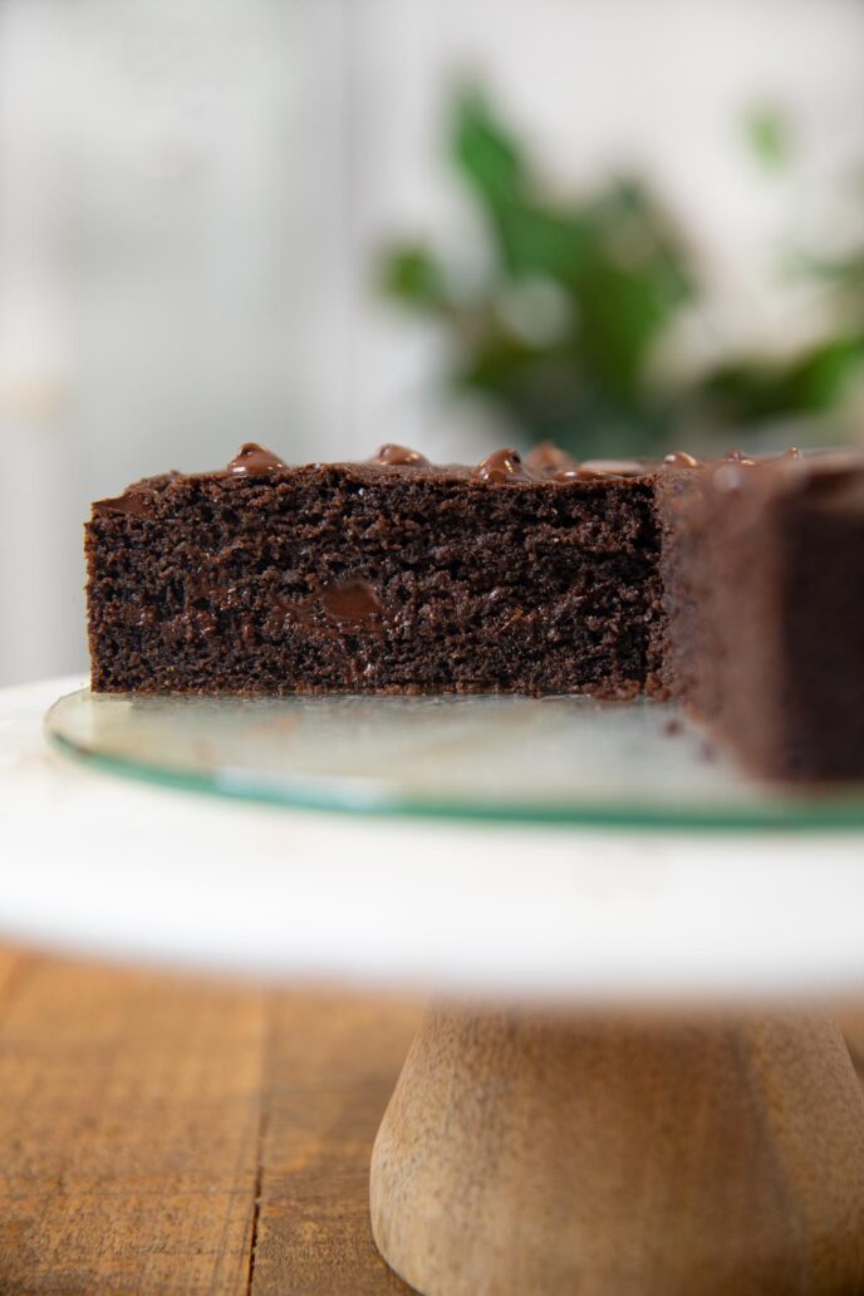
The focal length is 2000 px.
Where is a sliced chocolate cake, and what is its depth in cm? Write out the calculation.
Pixel: (378, 578)
Opposite edges: (91, 582), (658, 574)
Size in pixels = sqrt((658 - 91)^2 + (582 - 574)^2) = 567 px
Physical size ≈ 11.5 cm
Distance = focal length * physical size / size in pixels = 2000 * 11.5 / 567 = 40.6 cm
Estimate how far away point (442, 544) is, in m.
0.403
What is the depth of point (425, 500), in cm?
40.1
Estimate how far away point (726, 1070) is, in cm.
35.8
